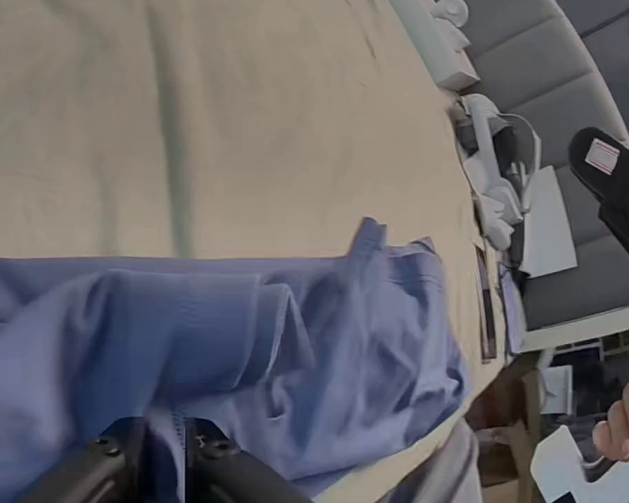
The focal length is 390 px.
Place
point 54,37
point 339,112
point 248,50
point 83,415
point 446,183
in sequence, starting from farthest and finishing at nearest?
1. point 446,183
2. point 339,112
3. point 248,50
4. point 54,37
5. point 83,415

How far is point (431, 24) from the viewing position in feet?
2.384

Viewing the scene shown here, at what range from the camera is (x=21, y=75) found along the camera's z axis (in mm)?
130

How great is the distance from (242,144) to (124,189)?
9.2 cm

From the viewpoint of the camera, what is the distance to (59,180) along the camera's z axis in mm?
135

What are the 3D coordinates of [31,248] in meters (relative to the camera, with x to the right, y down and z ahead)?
(-0.104, -0.001, 0.120)

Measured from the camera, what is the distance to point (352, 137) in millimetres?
358

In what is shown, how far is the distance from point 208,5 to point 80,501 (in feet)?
1.026

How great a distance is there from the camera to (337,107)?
13.99 inches

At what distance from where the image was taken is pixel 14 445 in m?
0.089

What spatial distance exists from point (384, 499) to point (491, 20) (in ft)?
3.371

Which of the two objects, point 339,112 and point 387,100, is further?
point 387,100

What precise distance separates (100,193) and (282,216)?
116 millimetres

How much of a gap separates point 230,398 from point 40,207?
0.356ft

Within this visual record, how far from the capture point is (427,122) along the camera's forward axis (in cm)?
58.9

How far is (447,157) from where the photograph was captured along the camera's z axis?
614 mm

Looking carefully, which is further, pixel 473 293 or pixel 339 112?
pixel 473 293

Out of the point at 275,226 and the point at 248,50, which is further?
the point at 248,50

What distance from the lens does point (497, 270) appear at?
68.6 cm

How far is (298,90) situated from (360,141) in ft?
0.281

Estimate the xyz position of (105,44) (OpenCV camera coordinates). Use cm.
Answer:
(-10.4, -11.5, 17.2)

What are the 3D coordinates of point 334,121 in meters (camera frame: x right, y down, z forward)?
(0.022, -0.112, 0.339)

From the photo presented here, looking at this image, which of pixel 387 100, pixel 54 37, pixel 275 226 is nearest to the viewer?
pixel 54 37
